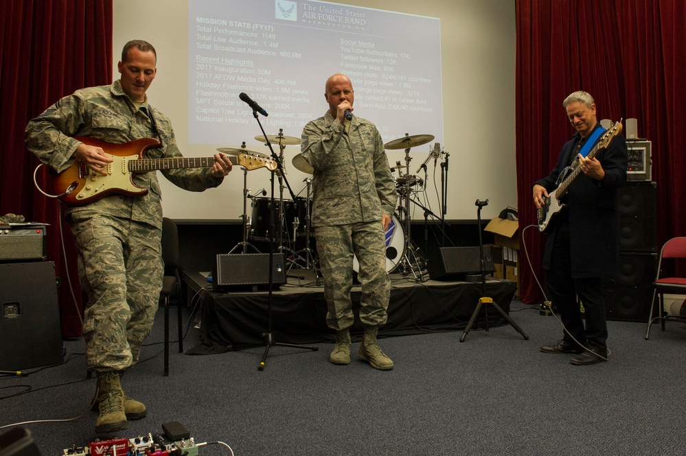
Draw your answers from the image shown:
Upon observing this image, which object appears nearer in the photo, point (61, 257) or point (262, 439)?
point (262, 439)

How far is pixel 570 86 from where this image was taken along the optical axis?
17.7ft

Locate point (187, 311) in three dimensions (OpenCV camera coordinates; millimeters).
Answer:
(-1559, 842, 5055)

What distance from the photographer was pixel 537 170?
18.0 feet

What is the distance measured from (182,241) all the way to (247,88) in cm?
176

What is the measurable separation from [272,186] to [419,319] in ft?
6.11

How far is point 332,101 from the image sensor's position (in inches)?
122

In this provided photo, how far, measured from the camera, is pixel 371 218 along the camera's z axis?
10.3 feet

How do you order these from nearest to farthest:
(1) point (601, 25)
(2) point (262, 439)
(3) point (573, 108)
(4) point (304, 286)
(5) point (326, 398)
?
(2) point (262, 439) → (5) point (326, 398) → (3) point (573, 108) → (4) point (304, 286) → (1) point (601, 25)

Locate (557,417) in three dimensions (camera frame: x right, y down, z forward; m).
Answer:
(0.92, 0.82, 2.16)

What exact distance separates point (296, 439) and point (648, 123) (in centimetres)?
452

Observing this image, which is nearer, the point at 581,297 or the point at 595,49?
the point at 581,297

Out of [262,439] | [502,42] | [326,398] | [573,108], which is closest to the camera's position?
[262,439]

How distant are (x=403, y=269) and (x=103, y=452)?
372 cm

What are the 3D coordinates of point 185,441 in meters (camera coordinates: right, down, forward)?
(-0.49, 0.66, 1.57)

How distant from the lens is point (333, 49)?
541 cm

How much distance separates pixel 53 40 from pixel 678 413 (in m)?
4.96

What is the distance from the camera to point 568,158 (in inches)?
131

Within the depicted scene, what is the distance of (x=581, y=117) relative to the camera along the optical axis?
3.14 meters

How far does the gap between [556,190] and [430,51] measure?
315cm

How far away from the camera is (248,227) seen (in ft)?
16.4

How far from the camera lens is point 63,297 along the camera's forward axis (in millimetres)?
4090

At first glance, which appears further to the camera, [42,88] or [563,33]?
[563,33]
